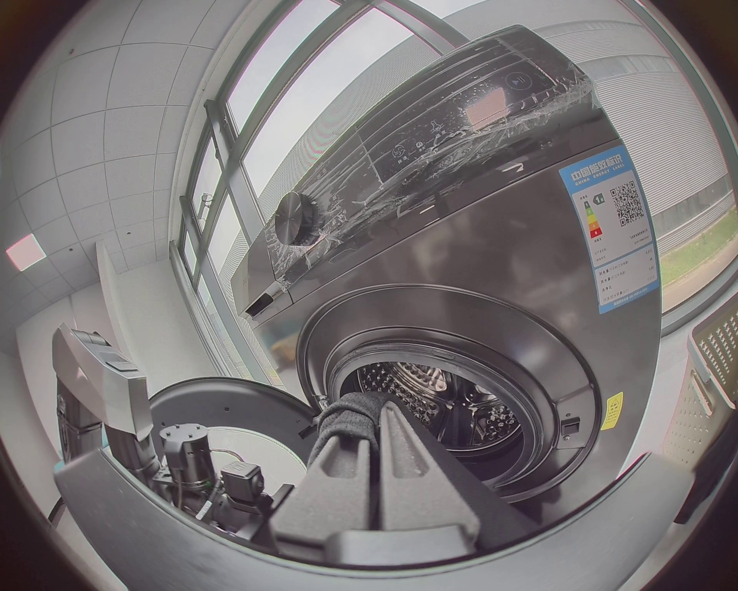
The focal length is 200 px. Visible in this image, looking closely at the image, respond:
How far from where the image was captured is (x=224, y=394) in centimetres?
26.9

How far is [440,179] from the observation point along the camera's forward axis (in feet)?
0.417

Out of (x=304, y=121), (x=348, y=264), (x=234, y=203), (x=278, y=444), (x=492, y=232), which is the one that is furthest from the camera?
(x=234, y=203)

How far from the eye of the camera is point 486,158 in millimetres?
107

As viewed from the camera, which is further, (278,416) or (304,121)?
(304,121)

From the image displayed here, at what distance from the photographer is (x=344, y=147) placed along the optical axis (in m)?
0.163

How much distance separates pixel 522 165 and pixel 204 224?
289.0 cm

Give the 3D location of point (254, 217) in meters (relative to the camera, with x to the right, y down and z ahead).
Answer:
(-0.821, -0.554, 1.249)

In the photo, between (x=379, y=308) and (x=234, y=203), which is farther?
(x=234, y=203)

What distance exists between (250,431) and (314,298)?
27.5 centimetres

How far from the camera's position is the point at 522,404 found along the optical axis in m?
0.158

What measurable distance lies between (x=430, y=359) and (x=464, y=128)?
201mm

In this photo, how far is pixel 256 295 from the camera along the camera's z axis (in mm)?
306

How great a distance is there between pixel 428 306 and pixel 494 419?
0.501m

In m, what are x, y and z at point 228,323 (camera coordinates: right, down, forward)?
(-1.781, 0.357, 2.184)

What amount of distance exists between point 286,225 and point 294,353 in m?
0.216

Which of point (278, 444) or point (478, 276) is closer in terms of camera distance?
point (478, 276)

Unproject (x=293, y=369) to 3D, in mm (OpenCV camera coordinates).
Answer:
(-143, 138, 347)

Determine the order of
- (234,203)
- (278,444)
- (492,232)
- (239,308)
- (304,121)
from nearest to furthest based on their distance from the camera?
(492,232), (278,444), (239,308), (304,121), (234,203)

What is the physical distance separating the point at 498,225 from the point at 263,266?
29.2 centimetres

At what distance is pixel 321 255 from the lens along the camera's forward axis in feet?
0.683

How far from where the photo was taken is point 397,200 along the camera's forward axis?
0.148 m

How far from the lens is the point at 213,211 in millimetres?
1686
